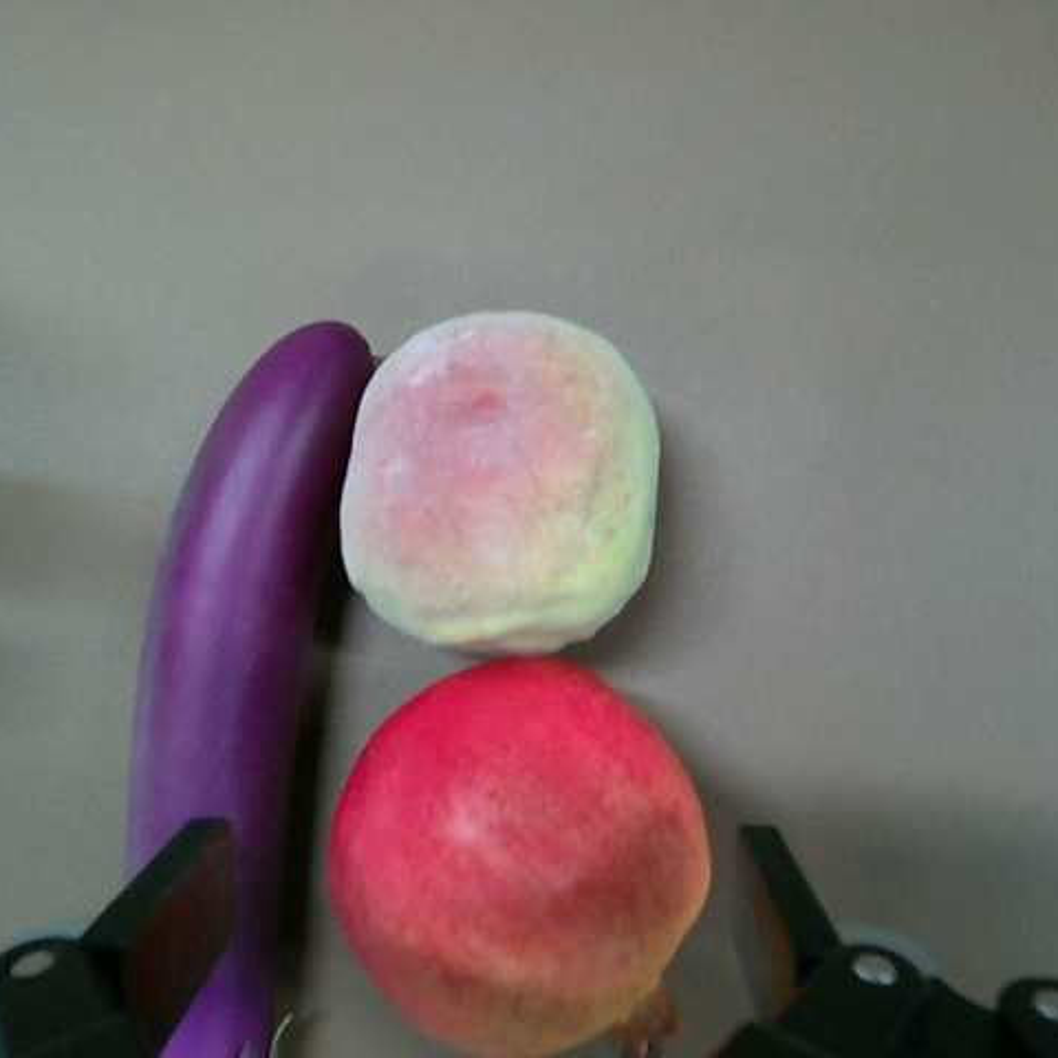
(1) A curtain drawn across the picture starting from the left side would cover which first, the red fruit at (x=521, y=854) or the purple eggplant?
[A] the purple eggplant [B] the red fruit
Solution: A
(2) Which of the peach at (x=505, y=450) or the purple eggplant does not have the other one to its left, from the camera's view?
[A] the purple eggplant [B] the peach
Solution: A
